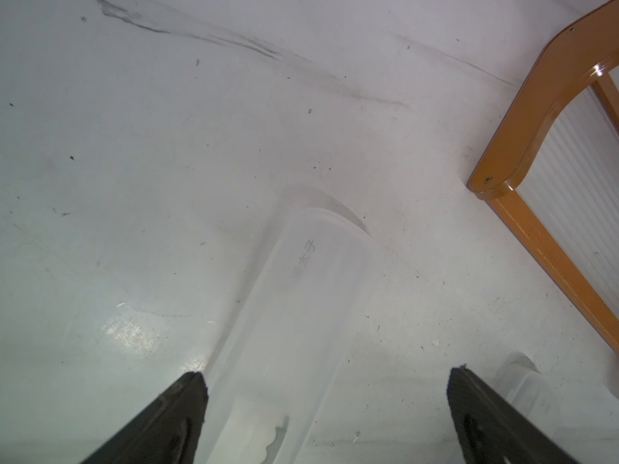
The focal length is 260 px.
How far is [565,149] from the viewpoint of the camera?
0.251 meters

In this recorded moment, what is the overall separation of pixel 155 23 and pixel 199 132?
0.192 ft

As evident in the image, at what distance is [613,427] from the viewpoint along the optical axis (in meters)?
0.310

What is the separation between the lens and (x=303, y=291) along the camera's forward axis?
18.0 cm

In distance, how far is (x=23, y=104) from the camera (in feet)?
0.436

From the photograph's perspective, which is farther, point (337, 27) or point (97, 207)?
point (337, 27)

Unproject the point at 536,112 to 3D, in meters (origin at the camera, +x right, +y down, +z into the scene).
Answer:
(0.183, -0.090, 0.205)

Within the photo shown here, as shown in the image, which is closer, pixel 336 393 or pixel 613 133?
pixel 336 393

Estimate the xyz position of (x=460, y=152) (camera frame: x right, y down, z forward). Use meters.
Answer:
(0.128, -0.063, 0.218)

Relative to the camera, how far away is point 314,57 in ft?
0.578

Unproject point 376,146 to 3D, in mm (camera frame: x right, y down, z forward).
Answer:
(50, -60, 193)

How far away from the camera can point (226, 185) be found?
0.535 ft

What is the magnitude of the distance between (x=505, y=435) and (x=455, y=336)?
17.6 cm

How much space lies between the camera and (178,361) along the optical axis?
6.22 inches

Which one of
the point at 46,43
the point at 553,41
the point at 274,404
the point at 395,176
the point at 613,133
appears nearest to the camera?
the point at 46,43

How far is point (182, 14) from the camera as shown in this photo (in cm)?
15.2

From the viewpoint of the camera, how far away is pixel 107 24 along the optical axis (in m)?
0.142

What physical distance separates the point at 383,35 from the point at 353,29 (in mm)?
25

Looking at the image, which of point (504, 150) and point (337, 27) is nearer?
point (337, 27)

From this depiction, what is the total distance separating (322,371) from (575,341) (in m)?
0.298

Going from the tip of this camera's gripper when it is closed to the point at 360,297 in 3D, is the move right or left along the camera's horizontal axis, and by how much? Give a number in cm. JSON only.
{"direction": "right", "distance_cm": 3.6}

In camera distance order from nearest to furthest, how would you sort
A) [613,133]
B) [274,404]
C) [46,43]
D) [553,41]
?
[46,43]
[274,404]
[553,41]
[613,133]

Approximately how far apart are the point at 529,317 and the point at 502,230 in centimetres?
9.2

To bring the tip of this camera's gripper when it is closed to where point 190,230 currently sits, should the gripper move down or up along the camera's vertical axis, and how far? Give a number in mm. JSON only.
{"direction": "up", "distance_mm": 52}

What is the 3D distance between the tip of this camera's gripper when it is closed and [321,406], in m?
0.115

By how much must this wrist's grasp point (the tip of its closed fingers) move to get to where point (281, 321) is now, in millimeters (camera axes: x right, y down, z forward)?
(-21, 7, 82)

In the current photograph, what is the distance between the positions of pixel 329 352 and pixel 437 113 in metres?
0.195
